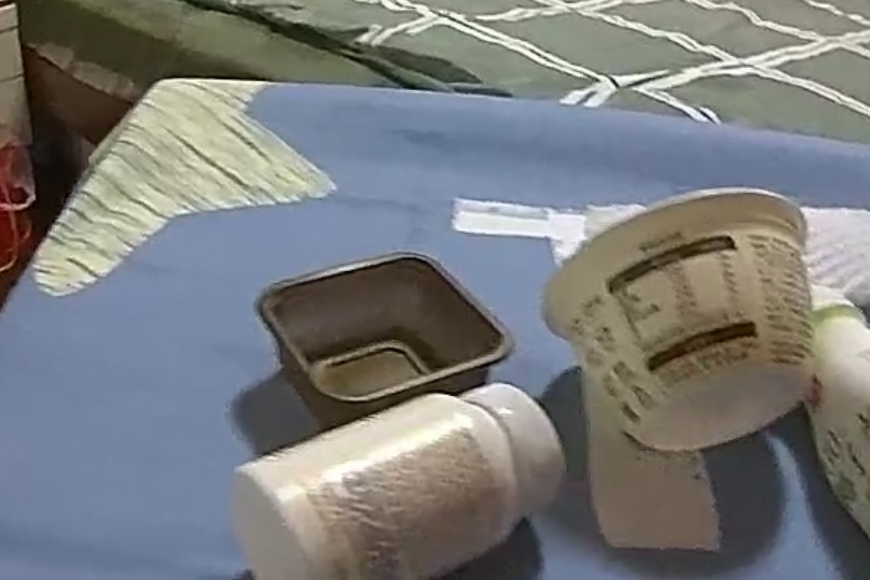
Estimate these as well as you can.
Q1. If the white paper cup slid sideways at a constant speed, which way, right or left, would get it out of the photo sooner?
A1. Right

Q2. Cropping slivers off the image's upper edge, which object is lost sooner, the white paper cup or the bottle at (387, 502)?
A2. The white paper cup

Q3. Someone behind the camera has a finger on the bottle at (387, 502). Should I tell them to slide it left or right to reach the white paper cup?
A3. Right

